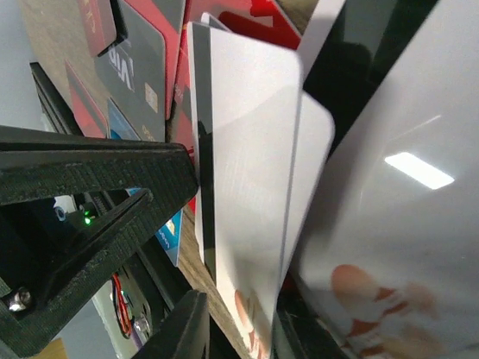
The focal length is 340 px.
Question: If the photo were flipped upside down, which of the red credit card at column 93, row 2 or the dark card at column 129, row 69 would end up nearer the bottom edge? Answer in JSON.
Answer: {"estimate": "the red credit card"}

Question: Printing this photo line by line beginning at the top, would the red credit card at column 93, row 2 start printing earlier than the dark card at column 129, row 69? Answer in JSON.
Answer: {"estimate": "yes"}

